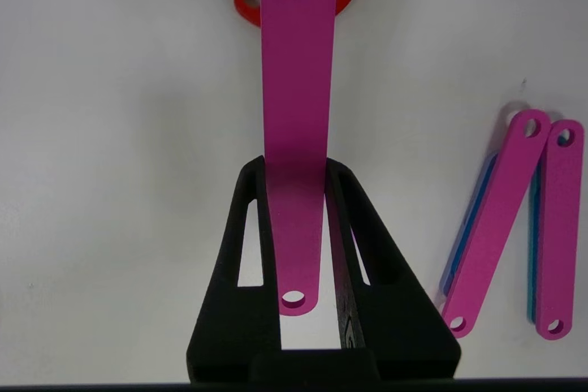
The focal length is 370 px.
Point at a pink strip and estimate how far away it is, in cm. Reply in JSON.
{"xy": [297, 13], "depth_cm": 9.9}
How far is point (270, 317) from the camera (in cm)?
7.4
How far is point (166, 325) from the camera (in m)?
0.201
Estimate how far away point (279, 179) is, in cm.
12.2
